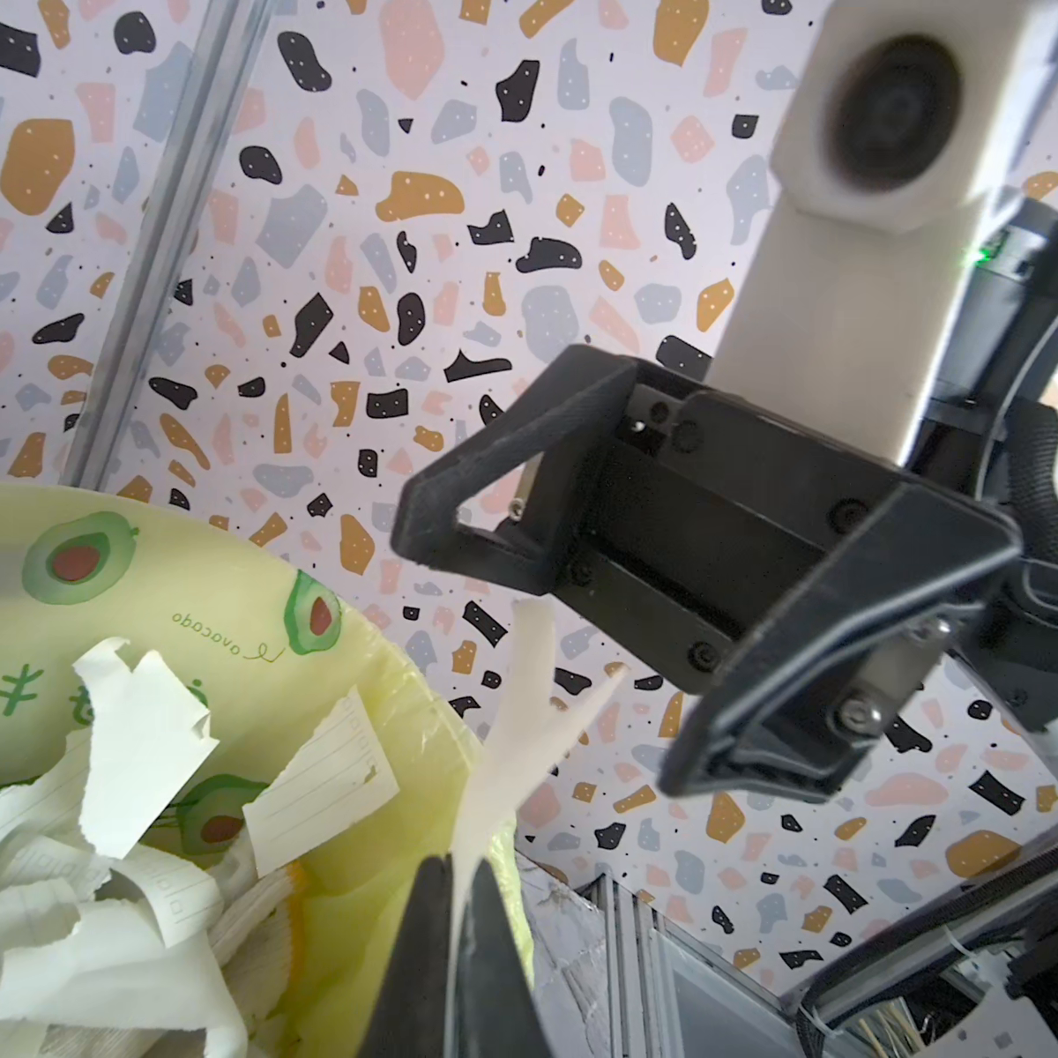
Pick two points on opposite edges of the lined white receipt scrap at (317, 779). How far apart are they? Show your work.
Physical span: about 6.7 cm
Endpoints: (246, 825), (378, 741)
Span in pixels = sqrt((378 - 246)^2 + (825 - 741)^2) = 156 px
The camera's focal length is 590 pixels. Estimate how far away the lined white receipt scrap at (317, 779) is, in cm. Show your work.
Distance from the camera = focal length * physical span / span in pixels = 590 * 6.7 / 156 = 25.3 cm
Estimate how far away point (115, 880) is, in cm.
23.2
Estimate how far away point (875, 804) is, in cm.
60.5
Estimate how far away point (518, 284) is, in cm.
51.2
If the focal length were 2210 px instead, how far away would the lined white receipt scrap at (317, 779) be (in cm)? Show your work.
Distance from the camera = focal length * physical span / span in pixels = 2210 * 6.7 / 156 = 94.9 cm
